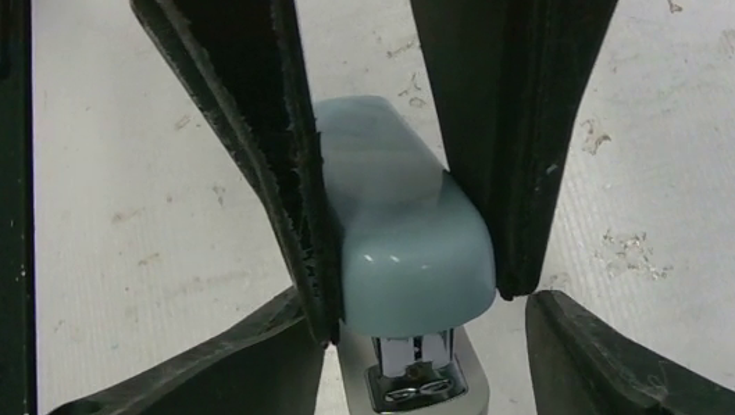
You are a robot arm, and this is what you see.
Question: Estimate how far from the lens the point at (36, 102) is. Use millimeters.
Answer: 446 millimeters

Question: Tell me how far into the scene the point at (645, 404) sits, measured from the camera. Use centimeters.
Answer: 7.2 centimeters

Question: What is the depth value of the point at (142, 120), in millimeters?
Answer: 416 millimeters

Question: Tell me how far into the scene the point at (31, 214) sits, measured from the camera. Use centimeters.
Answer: 41.8 centimeters

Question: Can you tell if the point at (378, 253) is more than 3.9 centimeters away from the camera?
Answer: yes

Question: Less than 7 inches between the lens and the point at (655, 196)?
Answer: no

